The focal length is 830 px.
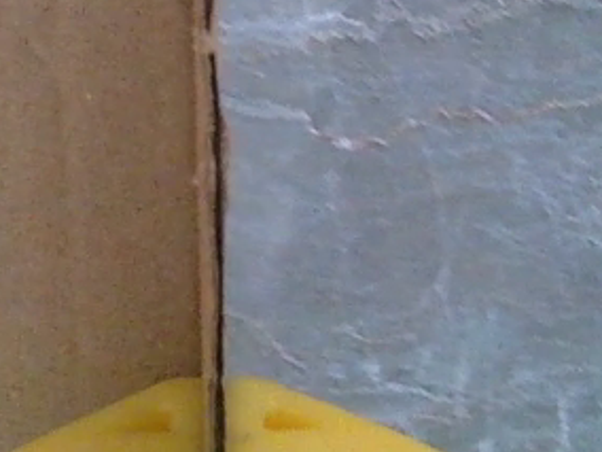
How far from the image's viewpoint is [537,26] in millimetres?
128

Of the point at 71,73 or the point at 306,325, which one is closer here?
the point at 71,73

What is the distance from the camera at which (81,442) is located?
78 mm

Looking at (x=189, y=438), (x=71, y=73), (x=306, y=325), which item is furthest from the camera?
(x=306, y=325)

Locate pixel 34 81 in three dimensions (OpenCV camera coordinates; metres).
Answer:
(-0.035, -0.019, 0.104)

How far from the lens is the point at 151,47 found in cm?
10.8

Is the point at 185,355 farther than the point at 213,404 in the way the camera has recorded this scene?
Yes

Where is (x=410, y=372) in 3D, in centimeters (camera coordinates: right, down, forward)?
(1.7, 2.2, 13.6)

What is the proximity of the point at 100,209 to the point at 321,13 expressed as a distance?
0.041m

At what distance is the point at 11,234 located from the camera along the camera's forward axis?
0.108 metres

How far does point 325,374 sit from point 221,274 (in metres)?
0.023

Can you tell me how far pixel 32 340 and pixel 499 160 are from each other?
7.5 centimetres

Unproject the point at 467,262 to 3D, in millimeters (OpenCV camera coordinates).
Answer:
(26, 5, 135)

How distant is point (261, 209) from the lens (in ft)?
0.394

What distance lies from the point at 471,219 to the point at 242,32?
0.047 meters

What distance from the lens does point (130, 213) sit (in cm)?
11.3

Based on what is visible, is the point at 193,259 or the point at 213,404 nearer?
the point at 213,404

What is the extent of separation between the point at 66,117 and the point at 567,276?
0.085m

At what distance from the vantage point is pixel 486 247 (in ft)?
0.444

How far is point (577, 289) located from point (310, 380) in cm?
4.8

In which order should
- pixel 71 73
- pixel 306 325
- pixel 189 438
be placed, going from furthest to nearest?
1. pixel 306 325
2. pixel 71 73
3. pixel 189 438

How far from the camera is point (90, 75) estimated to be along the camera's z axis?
106 mm

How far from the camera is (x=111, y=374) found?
11.8 centimetres
